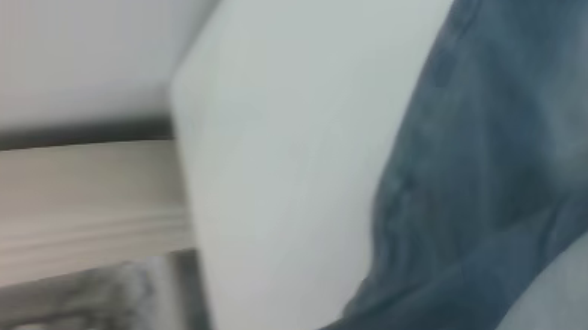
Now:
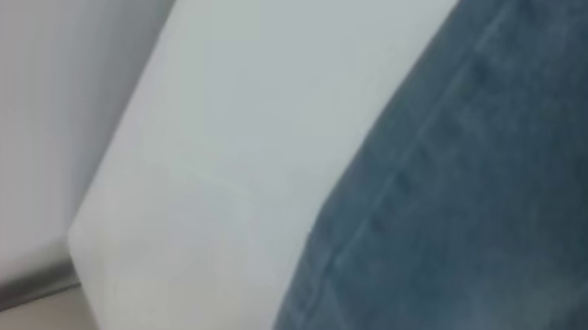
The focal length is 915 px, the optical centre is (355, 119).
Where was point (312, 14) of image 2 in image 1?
out of view
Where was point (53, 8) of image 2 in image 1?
out of view
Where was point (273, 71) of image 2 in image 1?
out of view
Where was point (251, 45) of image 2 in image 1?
out of view
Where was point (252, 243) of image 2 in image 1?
out of view
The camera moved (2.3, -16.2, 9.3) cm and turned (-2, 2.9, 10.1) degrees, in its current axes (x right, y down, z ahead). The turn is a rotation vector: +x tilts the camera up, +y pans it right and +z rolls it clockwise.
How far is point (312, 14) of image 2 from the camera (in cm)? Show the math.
In image 1: out of view, so can't triangulate
Estimated depth ≈ 33.1 cm
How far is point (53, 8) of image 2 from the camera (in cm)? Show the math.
In image 1: out of view, so can't triangulate
Estimated depth ≈ 46.8 cm
